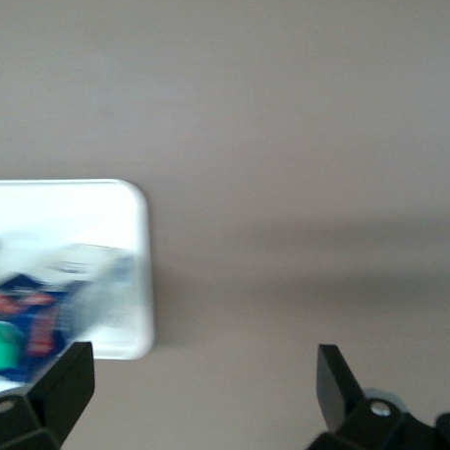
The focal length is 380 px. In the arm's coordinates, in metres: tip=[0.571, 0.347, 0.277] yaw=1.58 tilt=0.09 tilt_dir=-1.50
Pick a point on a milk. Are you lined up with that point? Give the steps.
Milk: pixel (11, 331)
Where the gripper would land: (243, 238)
Error right in the picture: about -0.150 m
Error up in the picture: about -0.031 m
Picture right, in the arm's axes = (cos(yaw), sin(yaw)) = (cos(1.58), sin(1.58)) = (-0.009, 1.000)
Picture up, in the arm's axes = (-sin(yaw), cos(yaw)) = (-1.000, -0.009)
Move = error right * picture right + error up * picture up = -0.150 * (-0.009, 1.000) + (-0.031) * (-1.000, -0.009) = (0.032, -0.150) m
Target = tip + move = (0.571, 0.347) + (0.032, -0.150) = (0.603, 0.197) m
Length of the move = sqrt(0.032^2 + (-0.150)^2) = 0.153 m
Lined up (within 0.02 m)? 0.153 >= 0.02, so no
